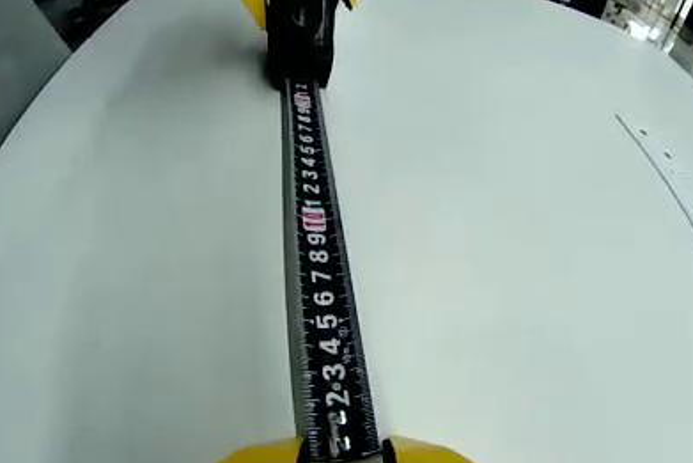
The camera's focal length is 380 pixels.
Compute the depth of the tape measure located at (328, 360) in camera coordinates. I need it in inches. 5.2 in
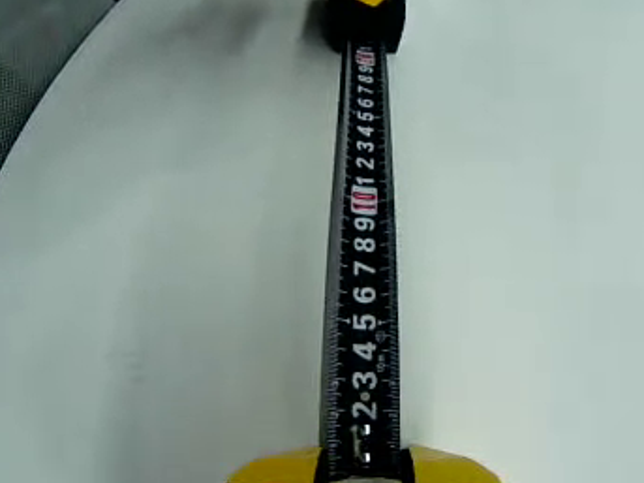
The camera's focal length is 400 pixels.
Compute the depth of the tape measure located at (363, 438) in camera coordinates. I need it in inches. 4.4 in
